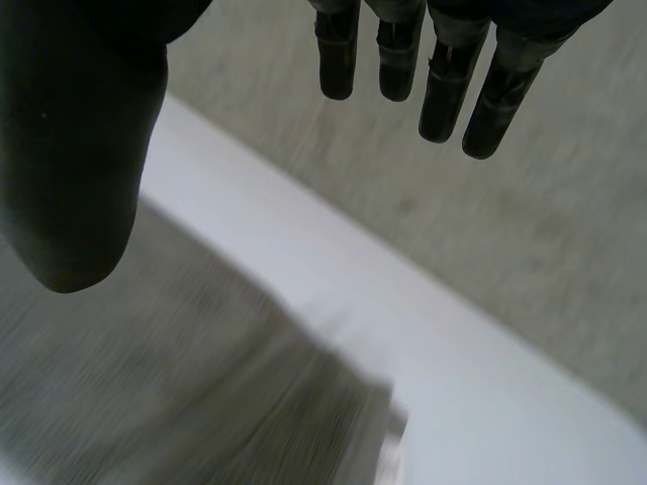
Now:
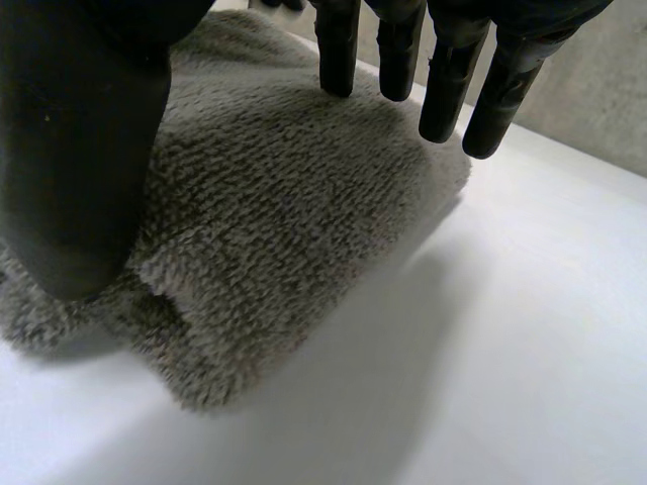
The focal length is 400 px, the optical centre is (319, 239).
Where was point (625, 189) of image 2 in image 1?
[341, 242]
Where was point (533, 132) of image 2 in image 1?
[299, 188]
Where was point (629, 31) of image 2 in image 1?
[363, 124]
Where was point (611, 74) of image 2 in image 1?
[353, 153]
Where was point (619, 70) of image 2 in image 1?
[358, 151]
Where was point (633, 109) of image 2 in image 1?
[366, 182]
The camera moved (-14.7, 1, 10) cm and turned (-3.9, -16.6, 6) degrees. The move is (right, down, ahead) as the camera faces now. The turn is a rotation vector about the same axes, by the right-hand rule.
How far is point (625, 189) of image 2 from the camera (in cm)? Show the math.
In image 1: (341, 242)
Lens distortion: small
Without the rotation = (341, 242) rotated by (3.9, 16.6, -6) degrees = (461, 205)
Disparity in x = 461 - 625 = -164 px
Pixels from centre = 461 - 319 = 142 px
Depth = (focal length * move right - pixels from centre * move ahead) / disparity = (400 * (-14.7) - 142 * 10) / (-164) = (-5880 - 1420) / (-164) = -7300 / (-164) = 44.5 cm
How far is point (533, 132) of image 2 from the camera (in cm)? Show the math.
In image 1: (299, 188)
Lens distortion: small
Without the rotation = (299, 188) rotated by (3.9, 16.6, -6) degrees = (410, 154)
Disparity in x = 410 - 533 = -123 px
Pixels from centre = 410 - 319 = 91 px
Depth = (focal length * move right - pixels from centre * move ahead) / disparity = (400 * (-14.7) - 91 * 10) / (-123) = (-5880 - 910) / (-123) = -6790 / (-123) = 55.2 cm
